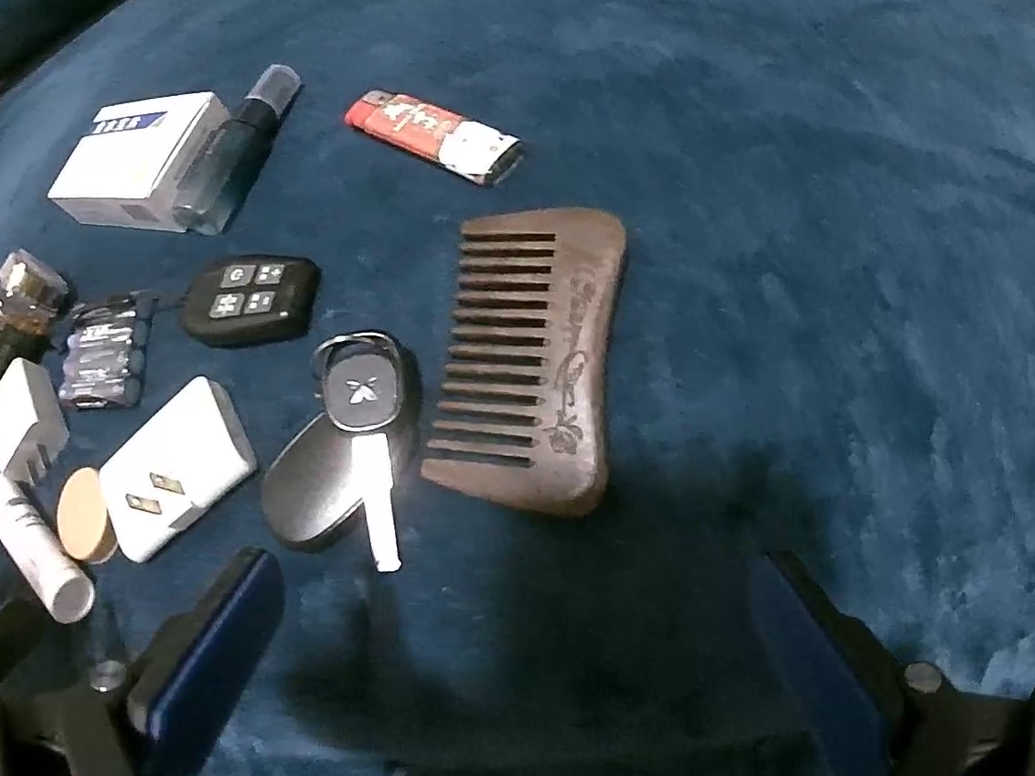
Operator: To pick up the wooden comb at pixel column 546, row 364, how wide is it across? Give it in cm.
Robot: Just about 5.0 cm.
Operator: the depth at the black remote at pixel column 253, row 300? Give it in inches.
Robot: Around 7.2 in.
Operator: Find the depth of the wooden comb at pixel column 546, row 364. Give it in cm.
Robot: The camera is 16.1 cm from the wooden comb at pixel column 546, row 364.
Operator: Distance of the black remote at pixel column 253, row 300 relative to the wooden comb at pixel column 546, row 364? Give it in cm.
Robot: roughly 10.7 cm
